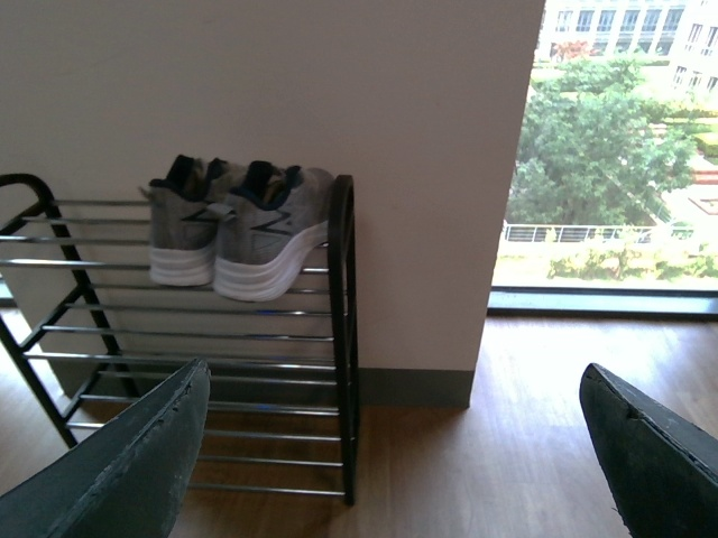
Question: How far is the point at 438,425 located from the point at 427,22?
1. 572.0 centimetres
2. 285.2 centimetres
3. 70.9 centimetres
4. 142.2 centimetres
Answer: 3

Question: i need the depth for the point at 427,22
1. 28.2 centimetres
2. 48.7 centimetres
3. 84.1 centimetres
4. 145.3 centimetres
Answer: 2

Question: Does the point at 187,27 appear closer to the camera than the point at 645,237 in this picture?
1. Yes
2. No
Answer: 1

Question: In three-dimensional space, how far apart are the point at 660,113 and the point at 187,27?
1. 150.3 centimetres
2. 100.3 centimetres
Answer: 2

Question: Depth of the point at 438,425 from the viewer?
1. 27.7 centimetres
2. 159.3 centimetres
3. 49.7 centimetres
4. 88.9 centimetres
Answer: 4

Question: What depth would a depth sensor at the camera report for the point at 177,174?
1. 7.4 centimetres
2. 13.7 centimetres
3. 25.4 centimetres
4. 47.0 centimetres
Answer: 4

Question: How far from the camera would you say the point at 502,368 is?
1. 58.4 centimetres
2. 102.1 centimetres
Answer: 2

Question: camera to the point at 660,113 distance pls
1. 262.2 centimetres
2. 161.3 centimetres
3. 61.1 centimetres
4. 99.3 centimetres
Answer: 4

